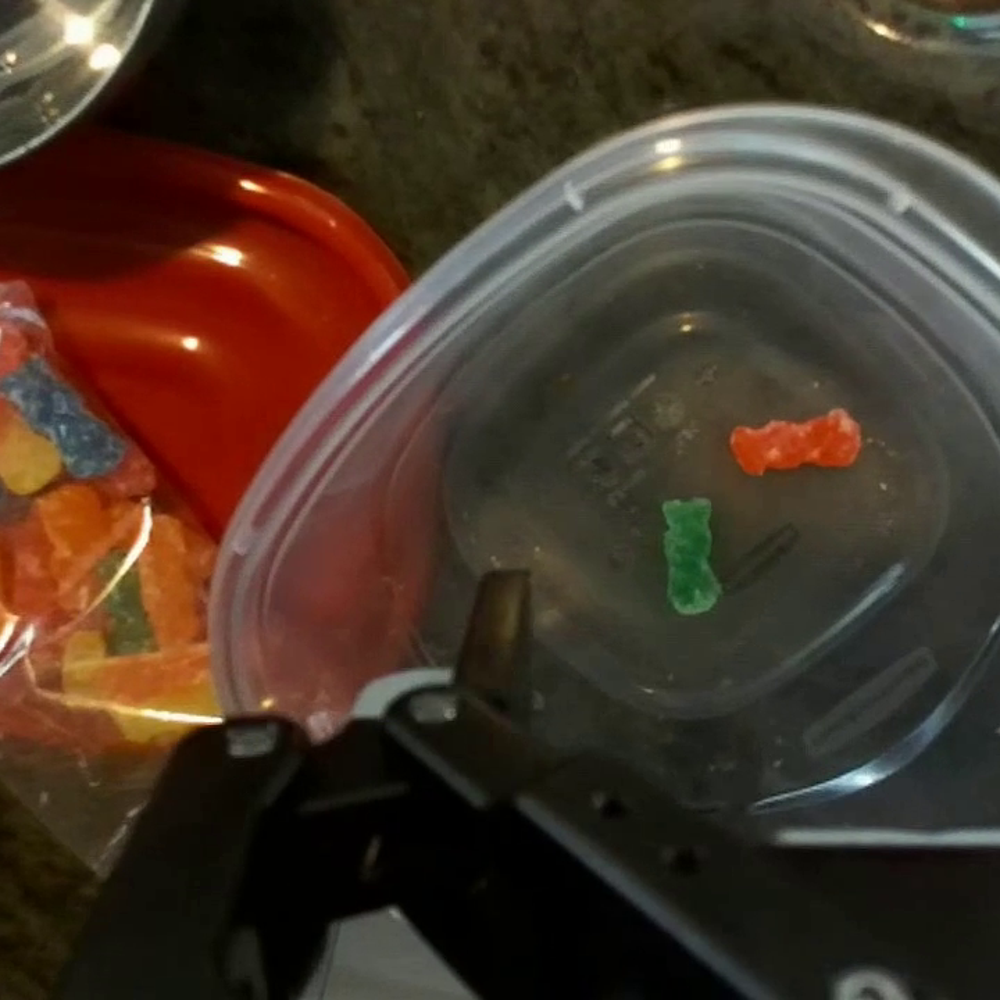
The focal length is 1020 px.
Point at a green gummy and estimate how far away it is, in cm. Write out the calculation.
Location: (690, 556)
Edges: (682, 498), (697, 614)
Apparent size = sqrt((697 - 682)^2 + (614 - 498)^2) = 117 px
Actual size ≈ 3.0 cm
Distance from the camera = focal length * actual size / apparent size = 1020 * 3.0 / 117 = 26.2 cm
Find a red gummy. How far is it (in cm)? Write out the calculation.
Location: (795, 443)
Edges: (732, 458), (862, 434)
Apparent size = sqrt((862 - 732)^2 + (458 - 434)^2) = 132 px
Actual size ≈ 3.1 cm
Distance from the camera = focal length * actual size / apparent size = 1020 * 3.1 / 132 = 24.0 cm
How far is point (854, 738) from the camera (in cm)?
25.1
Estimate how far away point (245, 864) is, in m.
0.090
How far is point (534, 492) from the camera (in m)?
0.254
